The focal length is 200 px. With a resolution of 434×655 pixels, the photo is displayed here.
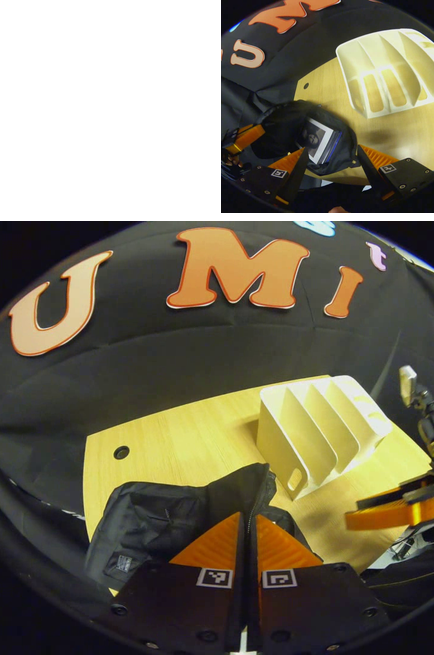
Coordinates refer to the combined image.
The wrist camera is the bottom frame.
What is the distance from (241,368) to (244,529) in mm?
605

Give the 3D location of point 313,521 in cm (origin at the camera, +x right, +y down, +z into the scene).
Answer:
(22.1, 22.3, 37.1)

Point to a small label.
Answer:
(123, 563)

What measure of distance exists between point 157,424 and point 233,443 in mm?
268

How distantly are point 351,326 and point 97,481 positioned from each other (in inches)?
45.02

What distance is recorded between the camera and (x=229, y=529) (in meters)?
0.115

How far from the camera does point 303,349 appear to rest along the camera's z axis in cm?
61.1

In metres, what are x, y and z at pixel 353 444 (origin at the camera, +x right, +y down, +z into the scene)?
(0.322, 0.018, 0.372)

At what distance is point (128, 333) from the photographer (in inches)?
14.94

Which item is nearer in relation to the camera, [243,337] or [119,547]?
[119,547]

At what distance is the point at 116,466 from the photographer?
51.3 centimetres

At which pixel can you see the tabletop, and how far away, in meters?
(183, 432), 0.597 meters

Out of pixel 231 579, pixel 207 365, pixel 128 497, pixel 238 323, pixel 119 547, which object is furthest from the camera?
pixel 207 365

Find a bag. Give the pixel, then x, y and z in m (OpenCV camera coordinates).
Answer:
(159, 516), at (-0.118, 0.174, 0.340)

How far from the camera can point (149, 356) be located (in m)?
0.464

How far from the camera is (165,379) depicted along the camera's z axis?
0.553m

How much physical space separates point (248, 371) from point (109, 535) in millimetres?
678

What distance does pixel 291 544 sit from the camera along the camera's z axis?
9.2 centimetres

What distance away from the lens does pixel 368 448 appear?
42.0 centimetres

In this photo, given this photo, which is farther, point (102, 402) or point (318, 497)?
point (102, 402)
